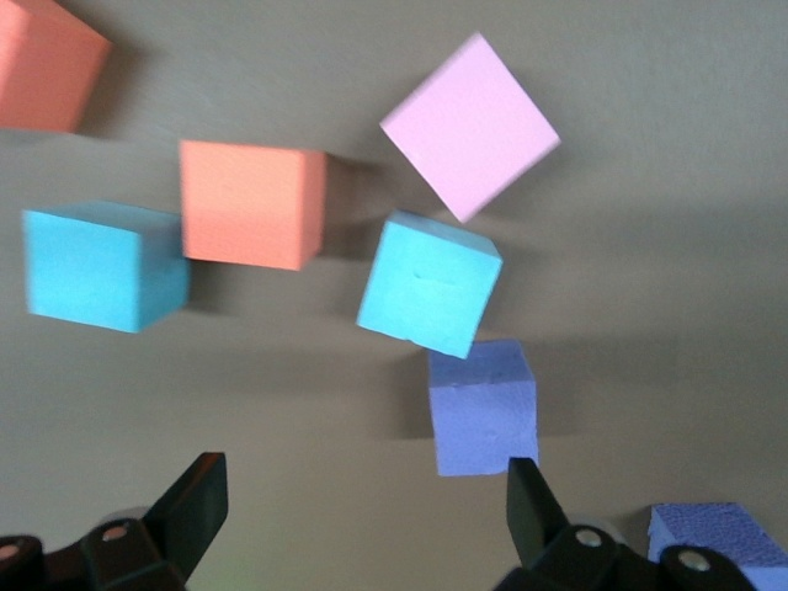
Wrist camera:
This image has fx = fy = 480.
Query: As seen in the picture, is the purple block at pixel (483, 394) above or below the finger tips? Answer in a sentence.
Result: The purple block at pixel (483, 394) appears above the finger tips in the picture.
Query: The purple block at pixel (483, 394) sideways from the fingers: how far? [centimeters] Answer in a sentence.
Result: Lining my fingers up with the purple block at pixel (483, 394) takes a sideways move of 5.7 centimeters to the right.
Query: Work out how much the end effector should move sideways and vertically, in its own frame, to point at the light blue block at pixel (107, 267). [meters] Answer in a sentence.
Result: To line the gripper up with the light blue block at pixel (107, 267) in its own frame, it should move 0.146 meters to the left and 0.072 meters up.
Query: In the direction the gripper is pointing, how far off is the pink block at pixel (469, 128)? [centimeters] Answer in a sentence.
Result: The axial distance from the jaws to the pink block at pixel (469, 128) is 6.8 centimeters.
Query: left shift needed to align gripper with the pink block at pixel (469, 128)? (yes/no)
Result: no
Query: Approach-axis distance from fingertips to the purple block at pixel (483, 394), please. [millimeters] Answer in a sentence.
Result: In the gripper's forward direction, the gap from the tips to the purple block at pixel (483, 394) measures 99 millimeters.
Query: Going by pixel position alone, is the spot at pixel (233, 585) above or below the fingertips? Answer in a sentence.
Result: In the camera image, the spot at pixel (233, 585) is below the fingertips.
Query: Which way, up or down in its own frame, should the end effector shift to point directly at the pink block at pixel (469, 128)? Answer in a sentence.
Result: For pointing at the pink block at pixel (469, 128), the required vertical shift in the gripper's own frame is up.
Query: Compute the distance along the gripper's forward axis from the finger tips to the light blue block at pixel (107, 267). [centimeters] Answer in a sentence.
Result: The light blue block at pixel (107, 267) lies ahead of the gripper tips, along the gripper axis, by 9.8 centimeters.
